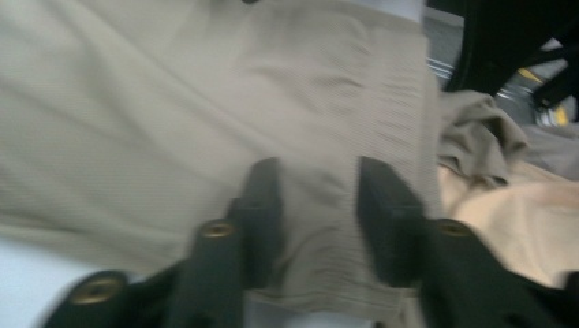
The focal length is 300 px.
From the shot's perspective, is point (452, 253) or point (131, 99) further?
point (131, 99)

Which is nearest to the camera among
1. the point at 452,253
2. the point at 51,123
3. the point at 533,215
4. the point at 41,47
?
the point at 452,253

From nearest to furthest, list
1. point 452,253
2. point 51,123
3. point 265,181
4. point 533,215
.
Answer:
point 452,253, point 265,181, point 51,123, point 533,215

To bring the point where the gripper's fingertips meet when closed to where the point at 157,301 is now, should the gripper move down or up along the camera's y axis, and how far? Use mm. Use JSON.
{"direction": "down", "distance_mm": 19}

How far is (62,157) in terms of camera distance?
0.103 meters

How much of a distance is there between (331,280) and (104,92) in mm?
115

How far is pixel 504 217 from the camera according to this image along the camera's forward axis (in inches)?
8.79

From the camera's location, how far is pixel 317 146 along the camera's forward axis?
11.9cm

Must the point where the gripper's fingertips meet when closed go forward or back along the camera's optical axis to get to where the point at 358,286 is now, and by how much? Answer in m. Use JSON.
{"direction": "back", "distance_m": 0.021}

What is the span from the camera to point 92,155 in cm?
10.6

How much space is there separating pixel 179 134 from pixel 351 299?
0.086m

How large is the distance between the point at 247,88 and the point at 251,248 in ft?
0.279

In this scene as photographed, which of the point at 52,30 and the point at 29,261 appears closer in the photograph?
the point at 29,261

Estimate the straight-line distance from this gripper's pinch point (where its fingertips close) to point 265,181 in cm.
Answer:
3.0

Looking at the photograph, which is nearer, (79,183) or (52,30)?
(79,183)

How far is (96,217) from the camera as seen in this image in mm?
96

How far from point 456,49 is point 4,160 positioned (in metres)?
1.545

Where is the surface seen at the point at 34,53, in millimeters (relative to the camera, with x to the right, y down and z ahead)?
(-112, -48, 129)

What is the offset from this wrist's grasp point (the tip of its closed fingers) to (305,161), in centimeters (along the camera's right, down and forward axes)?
(-0.4, -0.8, 0.0)

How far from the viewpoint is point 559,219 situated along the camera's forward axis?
233mm

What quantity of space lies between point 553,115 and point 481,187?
139.7cm

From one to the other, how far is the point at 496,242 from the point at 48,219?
25.5cm

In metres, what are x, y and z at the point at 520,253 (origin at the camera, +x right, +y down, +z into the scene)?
(0.158, 0.061, 0.200)

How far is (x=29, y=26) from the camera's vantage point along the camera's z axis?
13.8cm

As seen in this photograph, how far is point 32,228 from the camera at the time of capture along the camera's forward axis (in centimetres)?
9.3

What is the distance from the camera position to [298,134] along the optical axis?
12.3cm

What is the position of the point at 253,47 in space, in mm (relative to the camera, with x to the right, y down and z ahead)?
(-19, -60, 152)
